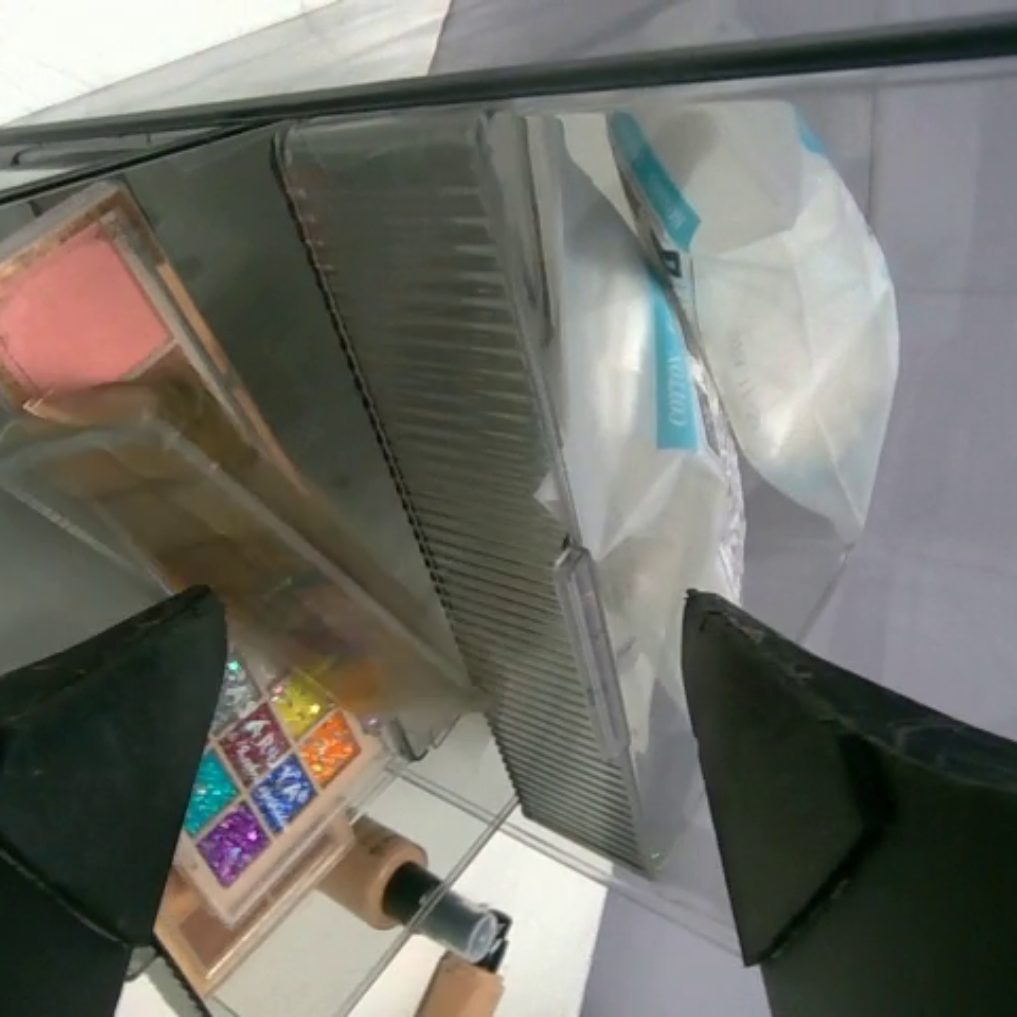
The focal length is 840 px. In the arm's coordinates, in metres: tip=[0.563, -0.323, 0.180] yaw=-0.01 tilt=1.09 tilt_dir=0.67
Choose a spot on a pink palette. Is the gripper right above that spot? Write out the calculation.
Pink palette: pixel (68, 316)
Where the gripper would land: (192, 538)
Gap right in the image ≈ -0.012 m
Gap up in the image ≈ 0.050 m
Image right, in the arm's axes = (cos(yaw), sin(yaw)) = (cos(-0.01), sin(-0.01)) = (1.000, -0.010)
Image up, in the arm's axes = (-sin(yaw), cos(yaw)) = (0.010, 1.000)
Move = gap right · image right + gap up · image up = -0.012 · (1.000, -0.010) + 0.050 · (0.010, 1.000) = (-0.011, 0.050) m
Target = tip + move = (0.563, -0.323) + (-0.011, 0.050) = (0.552, -0.273) m
Length of the move = √((-0.011)² + 0.050²) = 0.051 m
Lined up (within 0.02 m)? 0.051 ≥ 0.02, so no
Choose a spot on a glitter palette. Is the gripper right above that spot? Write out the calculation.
Glitter palette: pixel (265, 765)
Where the gripper would land: (192, 538)
Gap right in the image ≈ 0.025 m
Gap up in the image ≈ -0.077 m
Image right, in the arm's axes = (cos(yaw), sin(yaw)) = (cos(-0.01), sin(-0.01)) = (1.000, -0.010)
Image up, in the arm's axes = (-sin(yaw), cos(yaw)) = (0.010, 1.000)
Move = gap right · image right + gap up · image up = 0.025 · (1.000, -0.010) + (-0.077) · (0.010, 1.000) = (0.024, -0.077) m
Target = tip + move = (0.563, -0.323) + (0.024, -0.077) = (0.587, -0.400) m
Length of the move = √(0.024² + (-0.077)²) = 0.081 m
Lined up (within 0.02 m)? 0.081 ≥ 0.02, so no
